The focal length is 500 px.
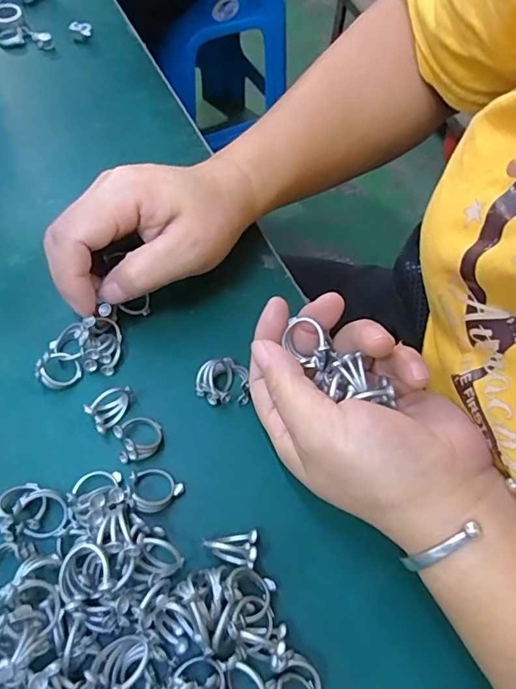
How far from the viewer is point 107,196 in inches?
9.43

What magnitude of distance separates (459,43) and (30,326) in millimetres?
281

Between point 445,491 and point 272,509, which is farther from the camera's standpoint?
point 272,509

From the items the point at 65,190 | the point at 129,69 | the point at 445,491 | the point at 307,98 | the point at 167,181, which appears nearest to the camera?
the point at 445,491

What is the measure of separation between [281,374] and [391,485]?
0.06 meters

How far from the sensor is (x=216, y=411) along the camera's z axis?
263 millimetres

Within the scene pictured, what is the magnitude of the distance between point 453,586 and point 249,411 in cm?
12.4

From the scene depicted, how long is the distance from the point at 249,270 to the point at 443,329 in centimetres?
12.5

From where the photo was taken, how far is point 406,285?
0.35m

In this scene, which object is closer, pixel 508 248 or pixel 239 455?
pixel 508 248

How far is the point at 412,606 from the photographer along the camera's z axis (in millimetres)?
222

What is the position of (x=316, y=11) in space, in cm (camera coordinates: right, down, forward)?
(20.1, -114.6, 171.8)

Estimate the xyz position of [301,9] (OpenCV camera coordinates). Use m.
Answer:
(0.149, -1.154, 1.721)

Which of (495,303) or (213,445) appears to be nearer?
(495,303)

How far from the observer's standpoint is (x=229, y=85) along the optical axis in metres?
1.43

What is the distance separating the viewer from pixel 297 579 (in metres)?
0.23

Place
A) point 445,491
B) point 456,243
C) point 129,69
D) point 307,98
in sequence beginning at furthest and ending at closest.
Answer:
point 129,69 → point 307,98 → point 456,243 → point 445,491

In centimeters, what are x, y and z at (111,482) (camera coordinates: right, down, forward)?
(-7.1, 6.6, 24.1)

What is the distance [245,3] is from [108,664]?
1.12m

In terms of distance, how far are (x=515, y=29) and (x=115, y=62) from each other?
307 mm

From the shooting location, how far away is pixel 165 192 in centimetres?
24.9

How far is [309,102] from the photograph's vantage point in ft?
1.00

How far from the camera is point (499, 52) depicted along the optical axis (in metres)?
0.25
